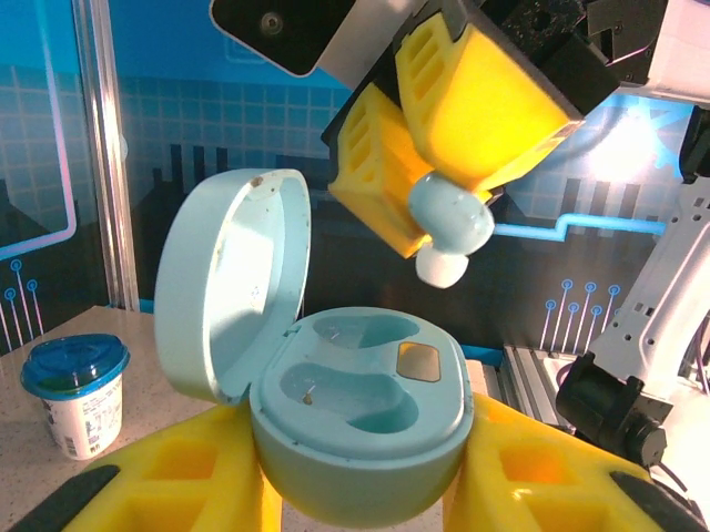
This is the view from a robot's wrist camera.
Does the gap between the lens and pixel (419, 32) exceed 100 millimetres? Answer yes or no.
yes
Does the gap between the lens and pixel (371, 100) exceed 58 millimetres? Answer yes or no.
yes
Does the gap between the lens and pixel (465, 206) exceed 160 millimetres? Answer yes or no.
no
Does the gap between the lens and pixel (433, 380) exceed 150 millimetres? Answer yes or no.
no
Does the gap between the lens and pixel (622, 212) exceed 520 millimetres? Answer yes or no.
yes
